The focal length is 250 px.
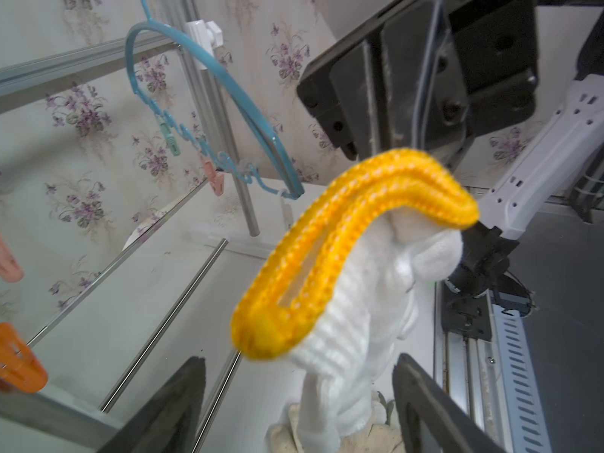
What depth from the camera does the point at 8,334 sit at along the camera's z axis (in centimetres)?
19.8

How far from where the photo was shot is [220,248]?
0.611m

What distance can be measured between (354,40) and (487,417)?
452 mm

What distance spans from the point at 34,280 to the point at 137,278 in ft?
0.602

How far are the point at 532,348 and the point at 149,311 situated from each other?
2.227 feet

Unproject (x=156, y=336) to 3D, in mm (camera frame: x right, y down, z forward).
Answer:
(-271, 191, 474)

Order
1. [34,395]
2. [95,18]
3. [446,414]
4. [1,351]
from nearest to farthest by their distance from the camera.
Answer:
[446,414] < [1,351] < [34,395] < [95,18]

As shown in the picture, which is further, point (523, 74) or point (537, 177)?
point (537, 177)

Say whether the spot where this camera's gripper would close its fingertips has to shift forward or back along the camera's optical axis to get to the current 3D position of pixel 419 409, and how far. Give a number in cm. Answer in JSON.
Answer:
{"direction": "back", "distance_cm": 1.9}

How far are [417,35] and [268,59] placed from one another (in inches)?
27.95

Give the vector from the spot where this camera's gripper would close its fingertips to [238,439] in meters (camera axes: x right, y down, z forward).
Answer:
(-0.088, 0.227, 0.260)

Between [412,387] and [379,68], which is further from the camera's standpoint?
[379,68]

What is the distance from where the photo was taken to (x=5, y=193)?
468mm

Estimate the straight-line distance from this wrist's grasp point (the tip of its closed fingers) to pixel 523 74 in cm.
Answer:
14.5

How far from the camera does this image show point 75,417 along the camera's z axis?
249mm

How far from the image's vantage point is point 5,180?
0.465 metres

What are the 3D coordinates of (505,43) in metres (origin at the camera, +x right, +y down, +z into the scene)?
(0.082, -0.070, 0.103)

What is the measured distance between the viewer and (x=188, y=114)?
2.642 ft

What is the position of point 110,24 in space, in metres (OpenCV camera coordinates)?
(-0.441, -0.434, 0.573)

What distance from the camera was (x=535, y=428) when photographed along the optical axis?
1.085 feet

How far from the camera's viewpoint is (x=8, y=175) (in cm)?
46.8

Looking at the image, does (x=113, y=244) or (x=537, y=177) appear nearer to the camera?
(x=537, y=177)

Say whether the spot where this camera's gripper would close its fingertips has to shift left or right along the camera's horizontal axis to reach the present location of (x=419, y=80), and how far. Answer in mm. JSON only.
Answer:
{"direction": "right", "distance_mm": 43}

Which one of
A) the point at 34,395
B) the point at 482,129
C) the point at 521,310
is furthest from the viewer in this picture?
the point at 521,310

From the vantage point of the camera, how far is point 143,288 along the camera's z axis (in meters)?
0.564

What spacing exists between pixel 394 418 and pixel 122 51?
854mm

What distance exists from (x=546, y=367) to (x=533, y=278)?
0.161 metres
